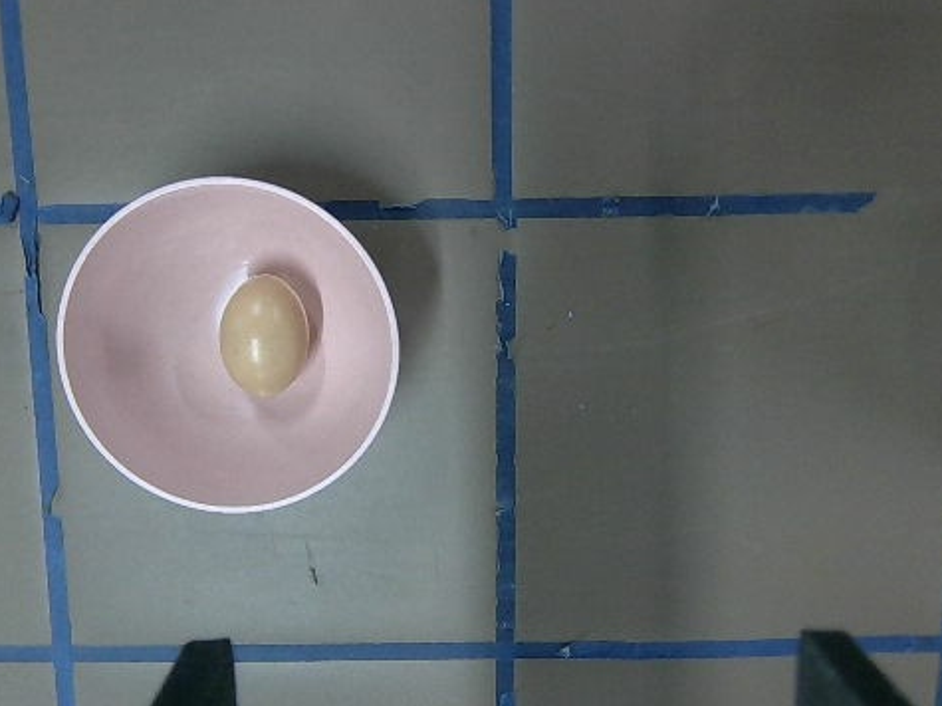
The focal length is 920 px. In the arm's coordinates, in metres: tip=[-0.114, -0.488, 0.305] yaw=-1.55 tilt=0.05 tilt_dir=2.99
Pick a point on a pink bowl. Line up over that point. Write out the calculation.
Pink bowl: pixel (151, 395)
Where the gripper would land: (467, 345)
Gap right in the picture: about -0.154 m
Gap up in the picture: about -0.018 m
Picture right, in the arm's axes = (cos(yaw), sin(yaw)) = (cos(-1.55), sin(-1.55)) = (0.021, -1.000)
Picture up, in the arm's axes = (-sin(yaw), cos(yaw)) = (1.000, 0.021)
Move = gap right * picture right + gap up * picture up = -0.154 * (0.021, -1.000) + (-0.018) * (1.000, 0.021) = (-0.021, 0.154) m
New position = tip + move = (-0.114, -0.488) + (-0.021, 0.154) = (-0.135, -0.334) m
Distance to move = sqrt((-0.021)^2 + 0.154^2) = 0.155 m
Lined up already (within 0.02 m)? 0.155 >= 0.02, so no
